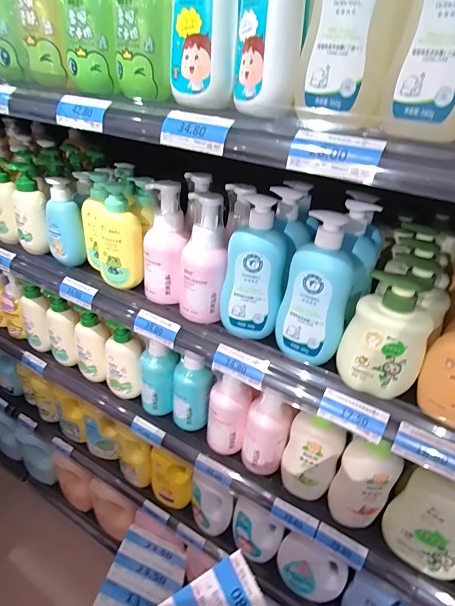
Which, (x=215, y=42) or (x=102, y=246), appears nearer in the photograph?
(x=215, y=42)

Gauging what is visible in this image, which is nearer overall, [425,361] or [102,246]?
[425,361]

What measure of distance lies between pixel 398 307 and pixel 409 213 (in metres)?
0.299

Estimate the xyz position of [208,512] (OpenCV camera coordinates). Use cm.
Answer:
(-4.6, 50.1, 87.8)

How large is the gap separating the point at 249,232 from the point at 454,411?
32.3 centimetres

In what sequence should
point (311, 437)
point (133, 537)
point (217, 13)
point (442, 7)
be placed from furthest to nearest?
point (311, 437)
point (133, 537)
point (217, 13)
point (442, 7)

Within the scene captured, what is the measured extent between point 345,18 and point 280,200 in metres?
0.226

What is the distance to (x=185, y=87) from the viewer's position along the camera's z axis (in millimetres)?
403

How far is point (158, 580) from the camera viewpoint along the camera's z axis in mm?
394

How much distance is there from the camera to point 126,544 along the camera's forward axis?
1.372 ft

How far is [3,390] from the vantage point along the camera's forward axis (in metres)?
1.263

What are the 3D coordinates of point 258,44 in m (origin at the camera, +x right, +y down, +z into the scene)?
(0.029, -0.244, 0.347)

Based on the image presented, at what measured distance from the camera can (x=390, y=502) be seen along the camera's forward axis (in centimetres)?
59.2

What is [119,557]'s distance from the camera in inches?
15.58

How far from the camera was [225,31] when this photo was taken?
0.368 m

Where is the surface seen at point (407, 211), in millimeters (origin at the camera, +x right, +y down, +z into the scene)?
(310, -158, 632)

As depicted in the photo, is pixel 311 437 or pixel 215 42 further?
pixel 311 437

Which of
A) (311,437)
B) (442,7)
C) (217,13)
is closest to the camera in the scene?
(442,7)

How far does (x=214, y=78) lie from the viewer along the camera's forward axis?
0.390 meters

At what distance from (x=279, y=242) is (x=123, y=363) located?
0.449m

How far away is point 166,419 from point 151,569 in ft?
1.236

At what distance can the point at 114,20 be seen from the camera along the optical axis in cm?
41.1

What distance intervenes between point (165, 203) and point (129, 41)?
0.204 meters
